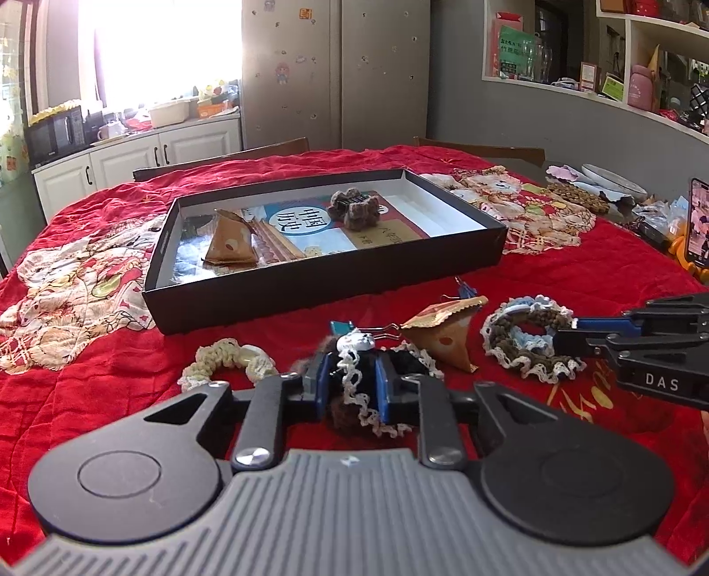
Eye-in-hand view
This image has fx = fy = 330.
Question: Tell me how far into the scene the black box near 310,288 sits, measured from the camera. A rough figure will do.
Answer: 25 cm

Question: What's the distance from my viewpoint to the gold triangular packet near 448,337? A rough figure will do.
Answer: 19 cm

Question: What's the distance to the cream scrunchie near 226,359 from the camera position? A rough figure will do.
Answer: 20 cm

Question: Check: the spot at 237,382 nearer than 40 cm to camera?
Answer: Yes

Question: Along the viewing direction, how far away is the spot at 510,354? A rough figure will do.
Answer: 20 cm

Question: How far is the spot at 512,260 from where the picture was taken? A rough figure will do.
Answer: 32 cm

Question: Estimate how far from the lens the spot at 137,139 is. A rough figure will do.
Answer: 141 cm

